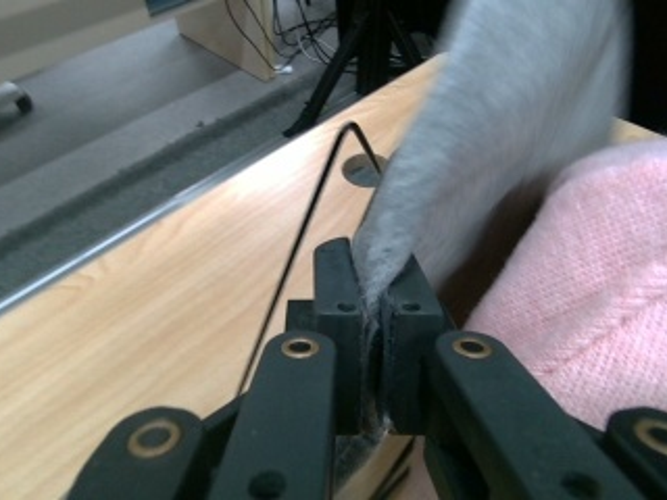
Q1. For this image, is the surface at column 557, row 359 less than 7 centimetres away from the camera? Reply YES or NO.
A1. NO

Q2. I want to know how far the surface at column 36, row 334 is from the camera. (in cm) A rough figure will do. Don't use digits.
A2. Thirty-two centimetres

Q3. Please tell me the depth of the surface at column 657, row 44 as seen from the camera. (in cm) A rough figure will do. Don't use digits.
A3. One hundred seven centimetres

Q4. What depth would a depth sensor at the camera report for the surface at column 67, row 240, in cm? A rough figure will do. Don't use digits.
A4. One hundred thirteen centimetres

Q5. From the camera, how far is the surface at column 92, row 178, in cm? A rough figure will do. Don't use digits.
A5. One hundred twenty-seven centimetres

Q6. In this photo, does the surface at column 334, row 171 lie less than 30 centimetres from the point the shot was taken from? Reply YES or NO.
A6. NO

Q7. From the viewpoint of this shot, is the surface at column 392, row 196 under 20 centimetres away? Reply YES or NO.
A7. YES

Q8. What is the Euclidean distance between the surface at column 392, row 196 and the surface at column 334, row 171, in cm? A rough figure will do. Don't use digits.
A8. Thirty-four centimetres

